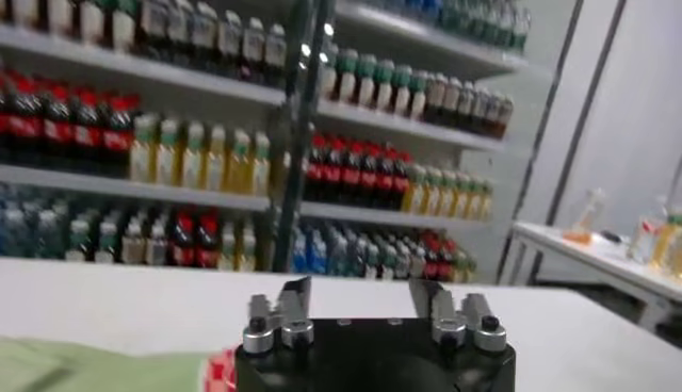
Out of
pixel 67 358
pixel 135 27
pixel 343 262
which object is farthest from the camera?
pixel 343 262

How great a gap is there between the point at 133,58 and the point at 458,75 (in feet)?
4.505

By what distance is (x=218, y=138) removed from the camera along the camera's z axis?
1.135 metres

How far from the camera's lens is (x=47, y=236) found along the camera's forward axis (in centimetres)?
102.3

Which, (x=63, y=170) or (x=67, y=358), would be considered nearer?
(x=67, y=358)

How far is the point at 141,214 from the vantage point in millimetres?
1220

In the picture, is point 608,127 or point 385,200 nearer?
point 385,200

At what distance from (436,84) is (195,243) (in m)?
1.063

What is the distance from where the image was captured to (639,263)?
3.710 ft

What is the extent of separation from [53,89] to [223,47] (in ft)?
1.630

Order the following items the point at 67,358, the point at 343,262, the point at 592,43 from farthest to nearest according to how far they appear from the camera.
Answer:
the point at 592,43 > the point at 343,262 > the point at 67,358

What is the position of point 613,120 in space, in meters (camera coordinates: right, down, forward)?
(1.961, -0.574, 2.522)

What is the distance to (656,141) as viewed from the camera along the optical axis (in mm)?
2722

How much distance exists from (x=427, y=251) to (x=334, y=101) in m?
0.732

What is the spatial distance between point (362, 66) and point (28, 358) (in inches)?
47.32

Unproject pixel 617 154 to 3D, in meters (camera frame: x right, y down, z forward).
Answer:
(2.068, -0.346, 2.618)

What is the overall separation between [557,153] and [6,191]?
2.910 metres

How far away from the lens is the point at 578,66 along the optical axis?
2297mm

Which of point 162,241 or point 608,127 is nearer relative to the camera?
point 162,241

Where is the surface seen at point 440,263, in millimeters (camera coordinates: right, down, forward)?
(413, 274, 1498)

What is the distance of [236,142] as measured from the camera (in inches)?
45.91

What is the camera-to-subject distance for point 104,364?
29.5cm

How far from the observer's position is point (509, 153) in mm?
1508
